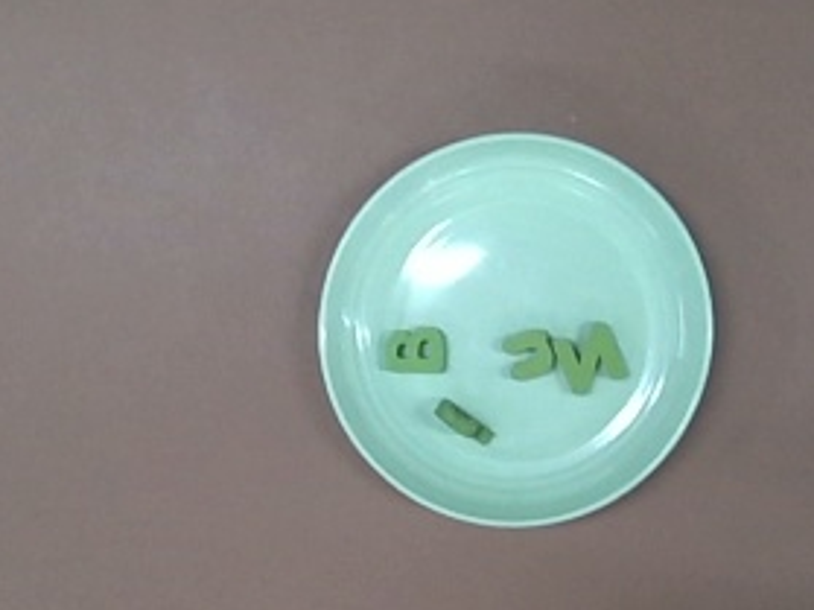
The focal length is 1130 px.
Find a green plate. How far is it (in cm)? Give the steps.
Position in the image: (523, 237)
Edge pixels: (377, 470), (655, 192)
Size in pixels = sqrt((655 - 377)^2 + (470 - 192)^2) = 393 px
Real size: about 20.0 cm
Distance from the camera = focal length * real size / size in pixels = 1130 * 20.0 / 393 = 57.5 cm
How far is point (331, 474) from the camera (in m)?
0.623
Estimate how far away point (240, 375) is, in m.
0.623
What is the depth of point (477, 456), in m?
0.606
